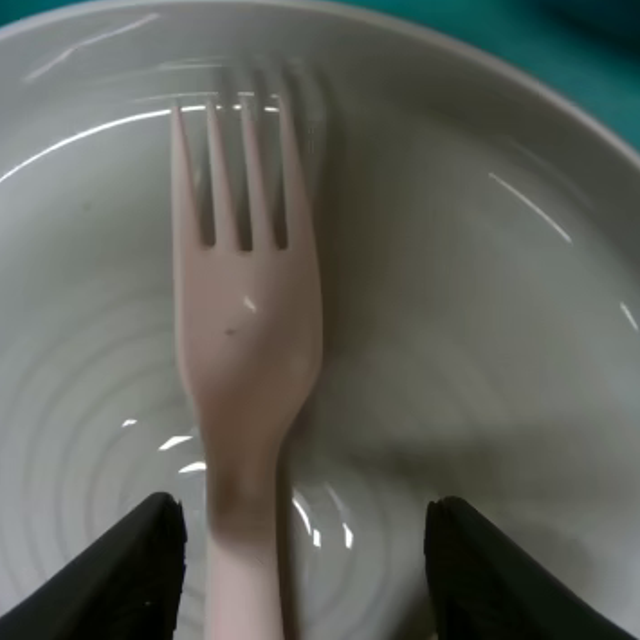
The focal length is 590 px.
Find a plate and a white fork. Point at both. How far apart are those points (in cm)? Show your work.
Plate: pixel (563, 381), depth ~ 9.9 cm
White fork: pixel (246, 289), depth ~ 9.9 cm
Offset in the image plane ~ 5.6 cm
Depth offset = 9.9 - 9.9 = 0.0 cm
Total distance = sqrt(offset in the image plane**2 + depth offset**2) = sqrt(5.6**2 + 0.0**2) = 5.6 cm
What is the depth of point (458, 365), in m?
0.102
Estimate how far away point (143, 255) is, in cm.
10.6
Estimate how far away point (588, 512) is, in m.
0.105
